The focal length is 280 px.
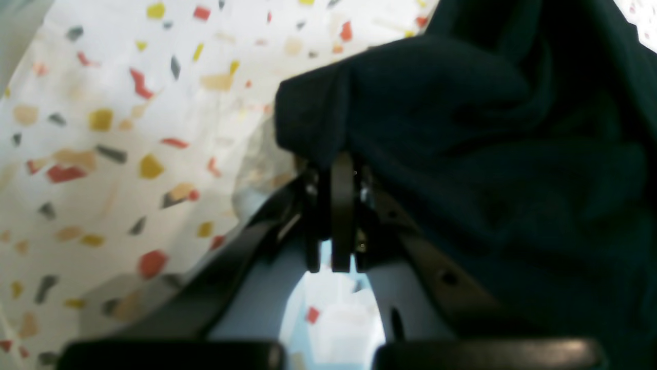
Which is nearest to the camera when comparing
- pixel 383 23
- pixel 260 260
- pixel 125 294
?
pixel 260 260

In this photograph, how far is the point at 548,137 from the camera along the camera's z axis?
17.7cm

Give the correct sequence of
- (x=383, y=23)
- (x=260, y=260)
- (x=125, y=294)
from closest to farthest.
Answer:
1. (x=260, y=260)
2. (x=125, y=294)
3. (x=383, y=23)

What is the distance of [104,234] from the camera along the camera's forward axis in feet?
0.466

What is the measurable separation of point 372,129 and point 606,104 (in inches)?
6.28

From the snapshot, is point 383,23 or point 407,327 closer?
point 407,327

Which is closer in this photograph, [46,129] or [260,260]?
[260,260]

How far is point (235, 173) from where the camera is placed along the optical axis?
0.156 meters

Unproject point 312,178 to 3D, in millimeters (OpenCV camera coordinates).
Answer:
(-8, -3, 102)

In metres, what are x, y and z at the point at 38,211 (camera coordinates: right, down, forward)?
(-0.148, 0.012, 0.137)

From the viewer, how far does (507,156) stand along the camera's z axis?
0.558ft

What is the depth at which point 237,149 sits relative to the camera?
159 millimetres

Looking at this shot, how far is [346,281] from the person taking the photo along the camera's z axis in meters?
0.153

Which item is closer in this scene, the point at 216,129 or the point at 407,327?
the point at 407,327

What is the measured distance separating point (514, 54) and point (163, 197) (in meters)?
0.226

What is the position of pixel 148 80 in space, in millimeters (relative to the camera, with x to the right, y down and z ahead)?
(-106, -61, 158)

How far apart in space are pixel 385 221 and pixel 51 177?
17.2 cm

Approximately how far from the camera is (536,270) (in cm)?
16.0

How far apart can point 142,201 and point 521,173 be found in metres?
0.218

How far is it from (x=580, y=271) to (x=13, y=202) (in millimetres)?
306

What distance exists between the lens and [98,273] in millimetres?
138

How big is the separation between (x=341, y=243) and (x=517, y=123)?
0.146 meters

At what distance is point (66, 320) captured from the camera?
13.2cm
